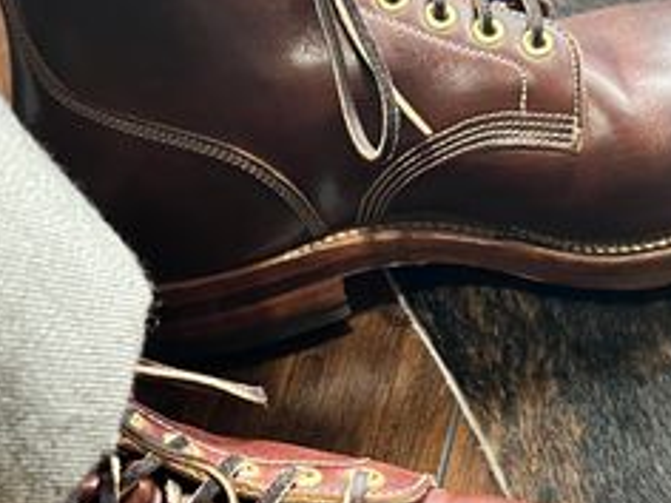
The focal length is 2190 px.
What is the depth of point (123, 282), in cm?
52.6
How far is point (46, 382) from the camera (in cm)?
50.6
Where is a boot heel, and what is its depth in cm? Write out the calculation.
Location: (245, 316)
Edges: (157, 328), (348, 305)
Span in pixels = √((348 − 157)² + (328 − 305)²) = 192 px
True span ≈ 6.4 cm
Depth = focal length × true span ÷ span in pixels = 2190 × 6.4 ÷ 192 = 73.0 cm
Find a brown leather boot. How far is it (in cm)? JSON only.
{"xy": [430, 103], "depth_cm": 70.0}
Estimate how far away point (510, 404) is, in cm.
71.2
